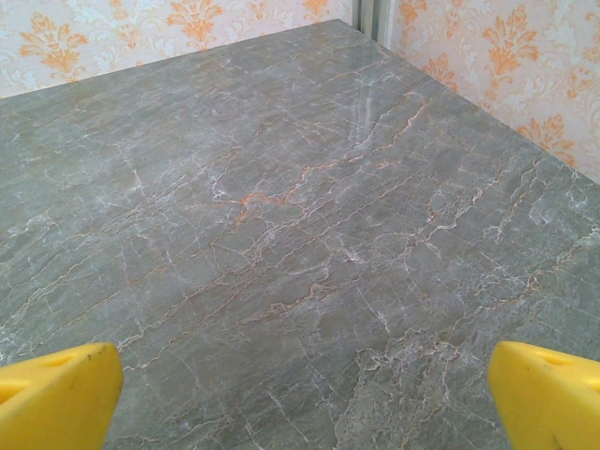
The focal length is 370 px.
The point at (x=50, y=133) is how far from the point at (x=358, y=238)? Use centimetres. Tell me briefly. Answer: Measured point to point, the point at (x=358, y=238) and the point at (x=50, y=133) are 28.4 cm apart.
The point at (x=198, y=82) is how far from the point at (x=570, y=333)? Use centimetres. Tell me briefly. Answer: Measured point to point, the point at (x=570, y=333) and the point at (x=198, y=82) are 35.3 cm apart.
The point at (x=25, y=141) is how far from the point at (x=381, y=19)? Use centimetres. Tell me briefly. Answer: Measured point to point, the point at (x=381, y=19) and the point at (x=25, y=141) are 39.6 cm apart.
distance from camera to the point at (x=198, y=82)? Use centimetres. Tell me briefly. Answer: Seen from the camera, the point at (x=198, y=82) lies at a depth of 36.0 cm.
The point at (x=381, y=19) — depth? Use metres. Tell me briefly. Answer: Measured from the camera, the point at (x=381, y=19) is 0.439 m away.
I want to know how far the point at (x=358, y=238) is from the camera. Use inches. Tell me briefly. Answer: The distance between the lens and the point at (x=358, y=238) is 8.4 in.
